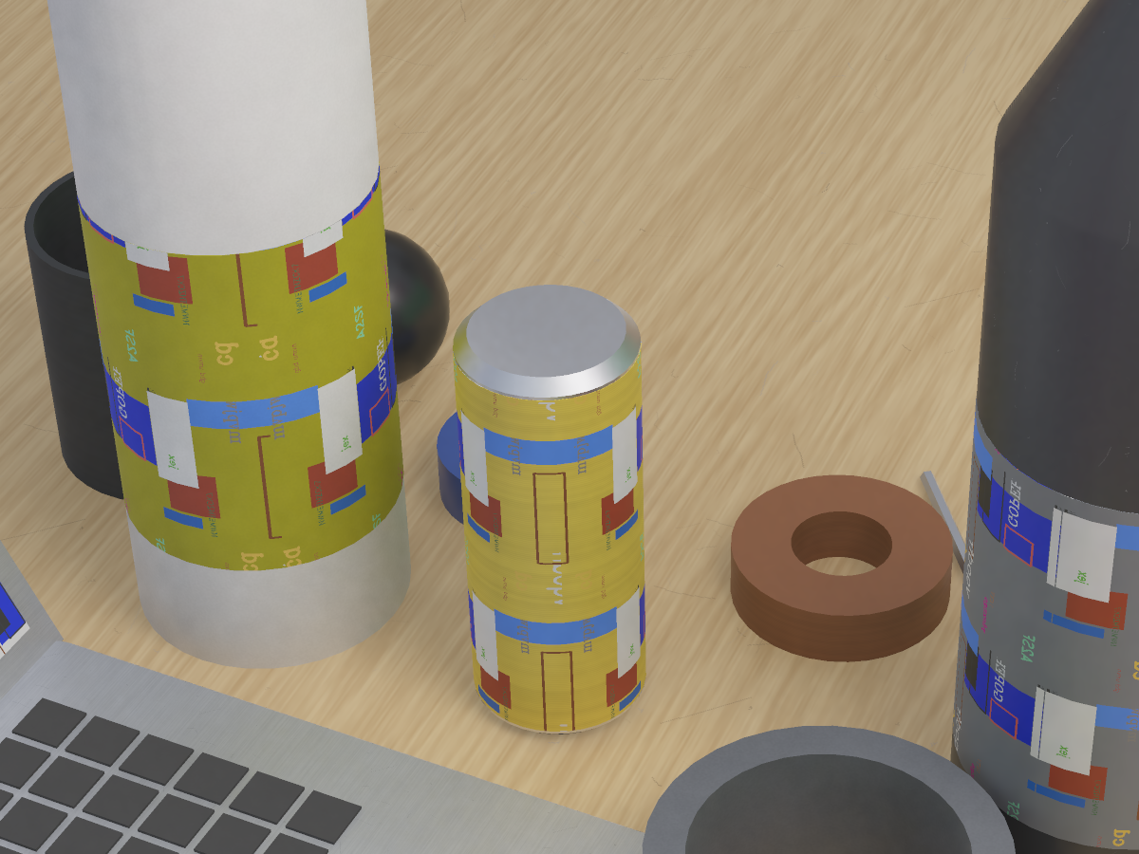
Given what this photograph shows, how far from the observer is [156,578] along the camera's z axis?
896 millimetres

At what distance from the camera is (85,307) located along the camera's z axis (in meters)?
0.924

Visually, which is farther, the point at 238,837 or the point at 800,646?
the point at 800,646

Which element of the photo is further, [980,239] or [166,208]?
[980,239]

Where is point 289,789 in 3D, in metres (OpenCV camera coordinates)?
(-0.082, 0.105, 0.839)

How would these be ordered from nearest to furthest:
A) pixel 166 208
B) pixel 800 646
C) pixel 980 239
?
1. pixel 166 208
2. pixel 800 646
3. pixel 980 239

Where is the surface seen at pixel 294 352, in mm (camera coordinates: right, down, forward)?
(-79, -21, 832)

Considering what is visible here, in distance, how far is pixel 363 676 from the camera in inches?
35.28

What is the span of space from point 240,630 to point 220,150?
0.174 m

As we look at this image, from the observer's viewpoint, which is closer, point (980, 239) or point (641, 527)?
point (641, 527)

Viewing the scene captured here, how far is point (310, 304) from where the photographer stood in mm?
826

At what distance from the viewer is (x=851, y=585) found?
35.23 inches

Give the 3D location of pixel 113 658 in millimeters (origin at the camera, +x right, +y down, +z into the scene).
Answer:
(-140, 71, 888)

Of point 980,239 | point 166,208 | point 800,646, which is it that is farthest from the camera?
point 980,239

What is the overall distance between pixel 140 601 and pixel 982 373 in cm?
31.9

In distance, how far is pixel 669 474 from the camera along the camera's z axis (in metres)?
0.972

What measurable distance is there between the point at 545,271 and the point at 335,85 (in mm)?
284

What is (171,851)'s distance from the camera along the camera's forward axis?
82.0cm

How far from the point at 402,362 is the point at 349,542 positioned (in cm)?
12.1

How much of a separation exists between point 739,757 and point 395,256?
26.5 cm

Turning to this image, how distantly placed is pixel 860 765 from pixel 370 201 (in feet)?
0.699

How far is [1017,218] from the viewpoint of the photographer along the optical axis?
68.3 centimetres

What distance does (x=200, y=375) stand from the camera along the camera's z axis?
0.832 m
